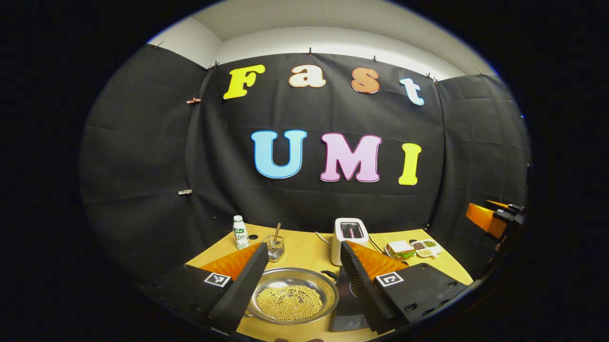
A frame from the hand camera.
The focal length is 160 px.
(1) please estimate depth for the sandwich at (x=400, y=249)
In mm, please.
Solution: 496
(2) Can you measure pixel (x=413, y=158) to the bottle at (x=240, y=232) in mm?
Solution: 1107
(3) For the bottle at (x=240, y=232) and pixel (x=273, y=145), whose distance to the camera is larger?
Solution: pixel (x=273, y=145)
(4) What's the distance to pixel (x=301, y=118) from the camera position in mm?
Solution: 867
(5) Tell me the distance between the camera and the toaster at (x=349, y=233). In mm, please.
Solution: 540
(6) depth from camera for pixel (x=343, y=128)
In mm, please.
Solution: 847
